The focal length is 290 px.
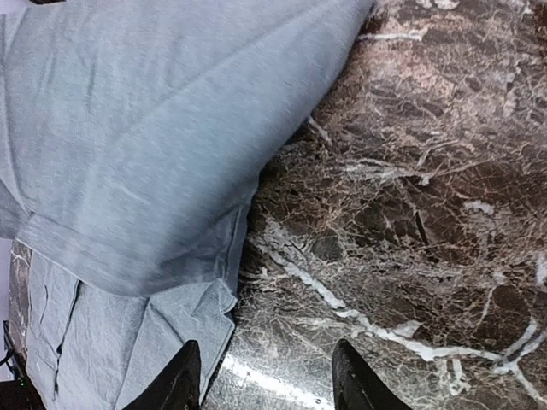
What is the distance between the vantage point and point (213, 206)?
133 mm

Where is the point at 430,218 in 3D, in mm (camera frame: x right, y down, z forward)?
(79, 6, 126)

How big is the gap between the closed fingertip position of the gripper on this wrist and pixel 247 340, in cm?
7.4

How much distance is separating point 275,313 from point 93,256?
101 millimetres

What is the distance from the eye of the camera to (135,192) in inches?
5.00

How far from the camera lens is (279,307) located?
0.155 meters

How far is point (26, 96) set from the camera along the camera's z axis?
131 millimetres

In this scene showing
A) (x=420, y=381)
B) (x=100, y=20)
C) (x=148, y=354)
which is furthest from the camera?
(x=148, y=354)

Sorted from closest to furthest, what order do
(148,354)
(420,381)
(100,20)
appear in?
(420,381), (100,20), (148,354)

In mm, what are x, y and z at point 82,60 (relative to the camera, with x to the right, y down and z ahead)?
(-105, -84, 131)

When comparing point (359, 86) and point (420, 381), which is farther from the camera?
point (359, 86)

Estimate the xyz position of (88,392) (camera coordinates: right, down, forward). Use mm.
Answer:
(-188, 198, 227)

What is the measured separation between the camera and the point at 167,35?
13.1 cm

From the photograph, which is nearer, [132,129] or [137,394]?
[132,129]

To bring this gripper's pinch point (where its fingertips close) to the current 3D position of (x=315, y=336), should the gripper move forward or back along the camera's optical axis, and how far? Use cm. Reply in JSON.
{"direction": "forward", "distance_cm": 4.9}

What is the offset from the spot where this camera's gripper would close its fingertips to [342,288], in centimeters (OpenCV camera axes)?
(3.8, -1.0, 4.7)

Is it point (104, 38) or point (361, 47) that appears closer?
point (104, 38)

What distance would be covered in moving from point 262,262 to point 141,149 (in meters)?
0.090

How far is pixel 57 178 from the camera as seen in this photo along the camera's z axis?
0.128 metres

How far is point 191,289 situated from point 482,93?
20.7cm

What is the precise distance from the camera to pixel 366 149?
0.146 m

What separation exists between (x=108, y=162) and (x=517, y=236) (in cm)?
20.1

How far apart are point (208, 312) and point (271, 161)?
100 millimetres

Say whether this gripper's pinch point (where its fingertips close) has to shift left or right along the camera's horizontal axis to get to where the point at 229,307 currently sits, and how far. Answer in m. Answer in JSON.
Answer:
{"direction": "left", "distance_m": 0.022}

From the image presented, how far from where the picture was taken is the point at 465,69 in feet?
0.405

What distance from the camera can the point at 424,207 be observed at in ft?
0.419

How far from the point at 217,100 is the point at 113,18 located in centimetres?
9.4
